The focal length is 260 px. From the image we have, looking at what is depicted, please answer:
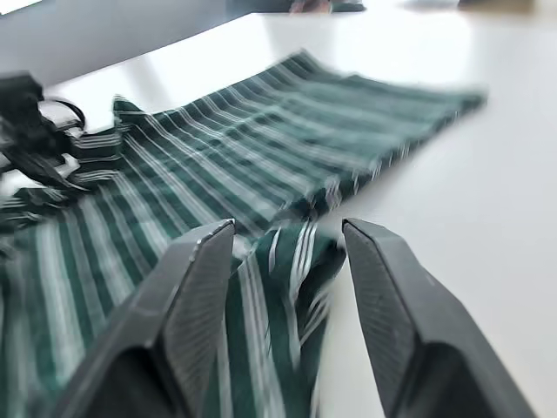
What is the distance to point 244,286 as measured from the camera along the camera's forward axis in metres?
0.15

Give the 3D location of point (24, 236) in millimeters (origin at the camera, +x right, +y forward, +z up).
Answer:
(-250, 255, -17)

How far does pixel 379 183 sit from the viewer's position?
0.21 meters

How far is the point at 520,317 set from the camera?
0.13 metres

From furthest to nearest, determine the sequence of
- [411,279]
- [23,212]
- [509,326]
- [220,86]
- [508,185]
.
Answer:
[220,86] → [23,212] → [508,185] → [509,326] → [411,279]

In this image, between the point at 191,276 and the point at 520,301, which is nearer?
the point at 191,276

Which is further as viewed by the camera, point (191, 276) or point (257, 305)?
point (257, 305)

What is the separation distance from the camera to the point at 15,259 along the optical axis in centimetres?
23.3

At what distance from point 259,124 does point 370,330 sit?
0.30m

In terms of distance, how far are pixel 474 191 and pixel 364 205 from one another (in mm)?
76

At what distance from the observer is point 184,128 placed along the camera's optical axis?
1.197 feet

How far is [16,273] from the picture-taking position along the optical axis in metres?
0.22

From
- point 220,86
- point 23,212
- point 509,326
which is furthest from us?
point 220,86

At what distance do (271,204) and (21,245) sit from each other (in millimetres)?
241

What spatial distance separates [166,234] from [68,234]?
107 mm

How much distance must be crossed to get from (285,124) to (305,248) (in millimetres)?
217

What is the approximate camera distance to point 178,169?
29.7 cm

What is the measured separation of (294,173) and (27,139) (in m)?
0.28

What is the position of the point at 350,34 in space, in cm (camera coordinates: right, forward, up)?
(12.4, 47.8, 33.4)

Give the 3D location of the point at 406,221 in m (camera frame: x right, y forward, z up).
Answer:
(0.087, 0.185, -0.001)

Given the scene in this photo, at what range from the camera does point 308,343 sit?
0.445ft

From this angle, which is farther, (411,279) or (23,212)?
(23,212)

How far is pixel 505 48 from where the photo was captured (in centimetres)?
32.6
